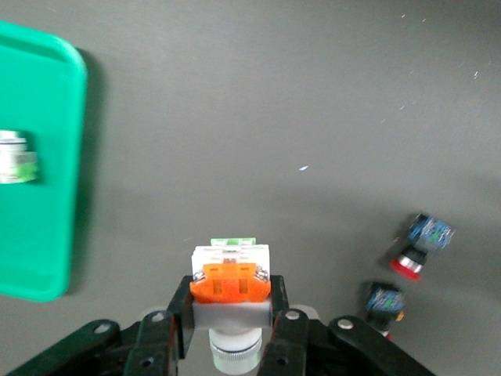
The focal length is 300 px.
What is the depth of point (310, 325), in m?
0.117
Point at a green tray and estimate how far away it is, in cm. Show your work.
Pixel: (42, 70)
Edges: (43, 33), (43, 301)
Size in pixels = 301 - 33 = 268 px
Actual size ≈ 32.7 cm
Distance = focal length · actual size / size in pixels = 300 · 32.7 / 268 = 36.6 cm
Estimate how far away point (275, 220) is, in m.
0.388
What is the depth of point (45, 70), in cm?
34.9
